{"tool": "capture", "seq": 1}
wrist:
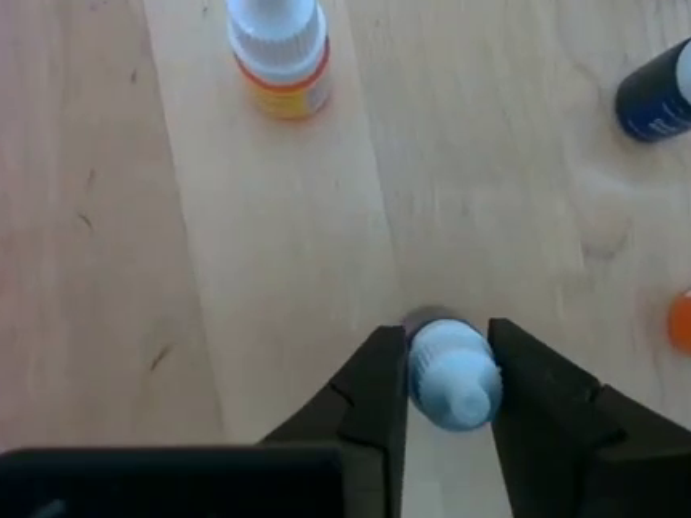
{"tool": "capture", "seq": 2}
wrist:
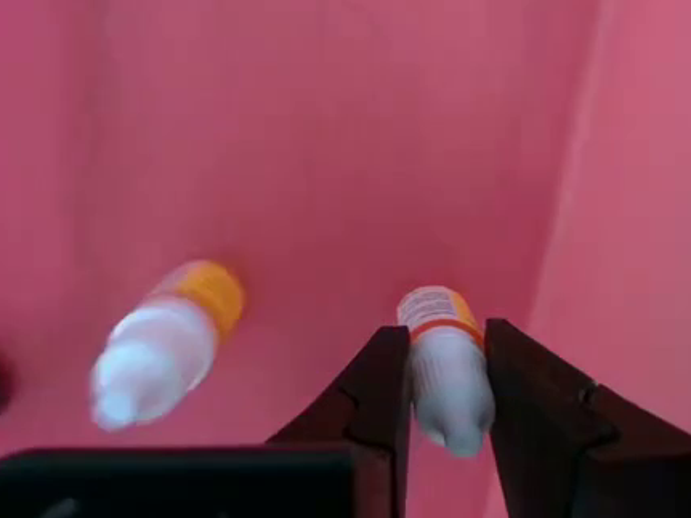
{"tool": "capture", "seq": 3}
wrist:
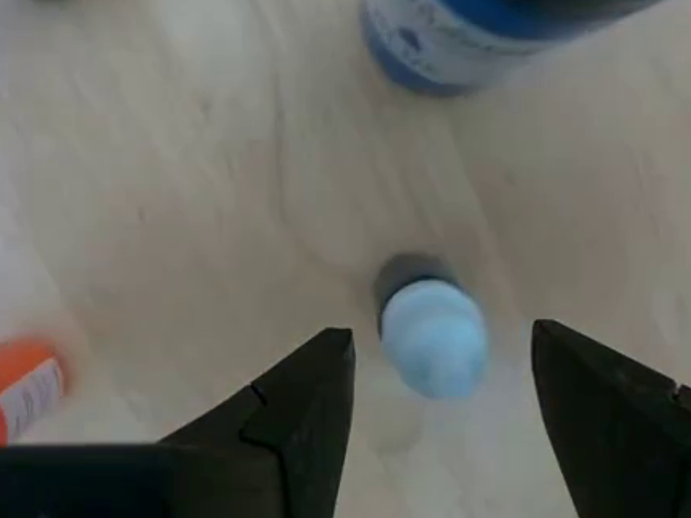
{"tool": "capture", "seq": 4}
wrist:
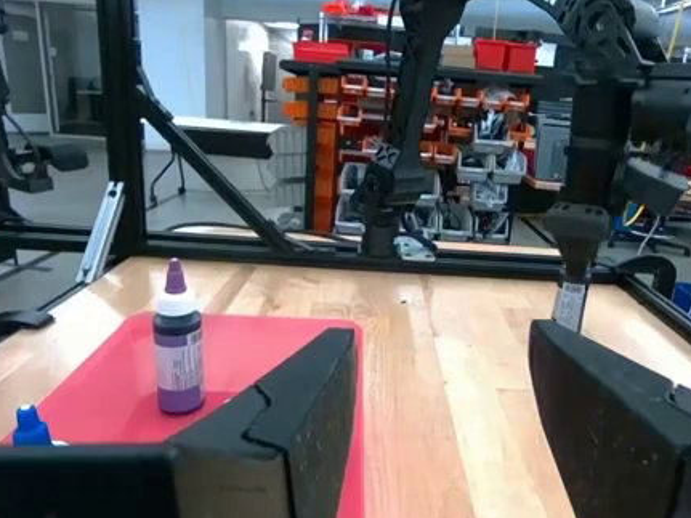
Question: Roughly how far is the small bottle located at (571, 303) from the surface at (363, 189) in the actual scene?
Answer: About 331 mm

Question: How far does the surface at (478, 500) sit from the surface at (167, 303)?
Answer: About 257 mm

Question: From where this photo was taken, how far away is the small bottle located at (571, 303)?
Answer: About 555 mm

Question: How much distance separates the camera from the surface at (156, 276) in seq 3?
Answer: About 125 mm

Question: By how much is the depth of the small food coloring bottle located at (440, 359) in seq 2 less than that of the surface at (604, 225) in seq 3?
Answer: 32 mm

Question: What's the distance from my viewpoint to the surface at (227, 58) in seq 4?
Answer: About 4499 mm

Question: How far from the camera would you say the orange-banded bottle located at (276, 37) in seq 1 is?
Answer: About 84 mm

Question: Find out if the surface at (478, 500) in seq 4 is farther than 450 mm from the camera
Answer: Nope

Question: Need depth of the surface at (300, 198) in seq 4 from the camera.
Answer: About 2547 mm

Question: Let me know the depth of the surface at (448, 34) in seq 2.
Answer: About 117 mm

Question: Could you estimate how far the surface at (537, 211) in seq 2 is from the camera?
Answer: About 127 mm

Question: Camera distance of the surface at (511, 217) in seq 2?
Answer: About 128 mm

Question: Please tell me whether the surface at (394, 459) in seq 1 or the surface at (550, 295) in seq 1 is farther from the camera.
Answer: The surface at (550, 295) in seq 1

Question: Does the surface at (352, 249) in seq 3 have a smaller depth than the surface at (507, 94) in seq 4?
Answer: Yep

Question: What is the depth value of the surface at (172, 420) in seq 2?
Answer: About 141 mm

